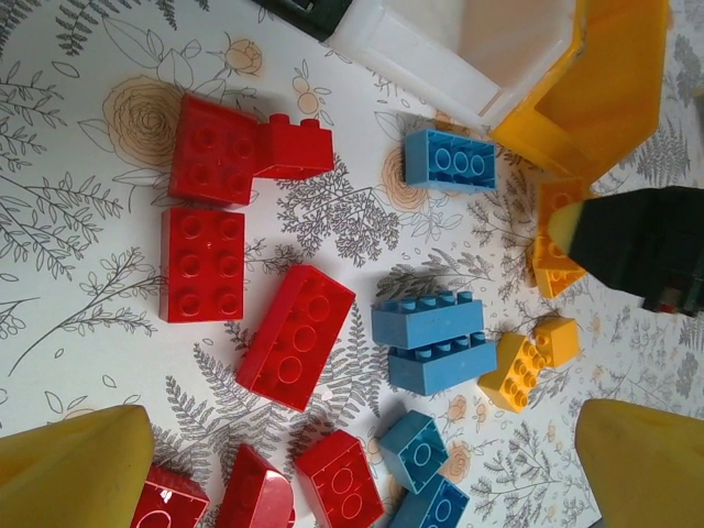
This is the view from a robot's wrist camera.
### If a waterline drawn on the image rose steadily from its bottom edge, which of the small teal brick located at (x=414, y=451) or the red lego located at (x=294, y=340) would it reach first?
the small teal brick

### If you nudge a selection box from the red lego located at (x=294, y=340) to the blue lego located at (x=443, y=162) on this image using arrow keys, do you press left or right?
right

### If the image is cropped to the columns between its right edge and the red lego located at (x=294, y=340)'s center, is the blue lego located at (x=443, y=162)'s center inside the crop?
yes

